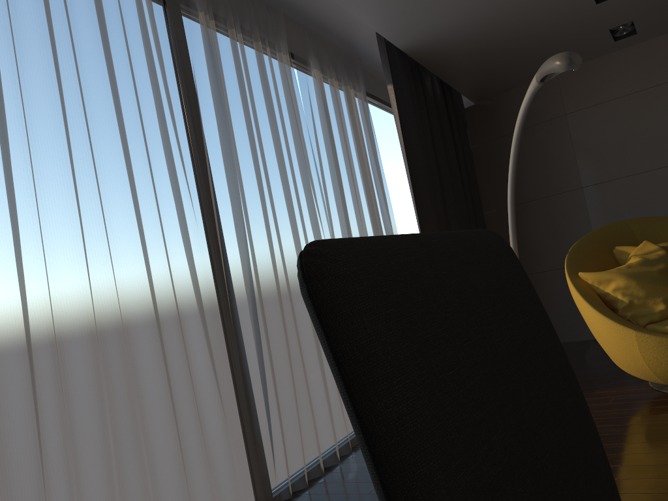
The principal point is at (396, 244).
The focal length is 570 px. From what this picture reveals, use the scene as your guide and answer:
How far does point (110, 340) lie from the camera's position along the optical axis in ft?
6.59

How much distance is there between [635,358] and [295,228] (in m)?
1.92

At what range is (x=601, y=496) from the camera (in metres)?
0.53

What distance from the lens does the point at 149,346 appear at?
7.00 ft

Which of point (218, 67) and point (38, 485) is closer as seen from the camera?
point (38, 485)

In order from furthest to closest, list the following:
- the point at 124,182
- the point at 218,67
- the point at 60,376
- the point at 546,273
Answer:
the point at 546,273, the point at 218,67, the point at 124,182, the point at 60,376

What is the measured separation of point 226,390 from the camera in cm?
249

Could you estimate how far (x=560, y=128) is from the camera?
5.35 m

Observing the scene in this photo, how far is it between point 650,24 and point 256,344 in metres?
3.97

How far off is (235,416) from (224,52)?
1838 millimetres

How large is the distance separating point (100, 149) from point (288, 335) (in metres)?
1.30

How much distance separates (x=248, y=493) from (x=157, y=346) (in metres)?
0.80

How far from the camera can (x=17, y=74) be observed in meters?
1.88

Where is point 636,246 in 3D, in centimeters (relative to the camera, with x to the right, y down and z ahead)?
(159, 1, 380)

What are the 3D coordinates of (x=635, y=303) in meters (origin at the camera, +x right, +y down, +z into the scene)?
(1.30, 0.32, 3.14)

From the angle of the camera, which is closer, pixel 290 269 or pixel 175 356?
pixel 175 356

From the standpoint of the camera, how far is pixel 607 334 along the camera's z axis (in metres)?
3.03

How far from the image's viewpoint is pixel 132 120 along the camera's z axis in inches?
91.1

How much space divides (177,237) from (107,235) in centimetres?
29

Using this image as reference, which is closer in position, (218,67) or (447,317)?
(447,317)

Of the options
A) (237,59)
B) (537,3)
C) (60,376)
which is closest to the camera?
(60,376)

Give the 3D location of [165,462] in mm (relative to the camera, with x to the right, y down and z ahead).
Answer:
(-851, 797, 2105)

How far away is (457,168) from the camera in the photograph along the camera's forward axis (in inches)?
203
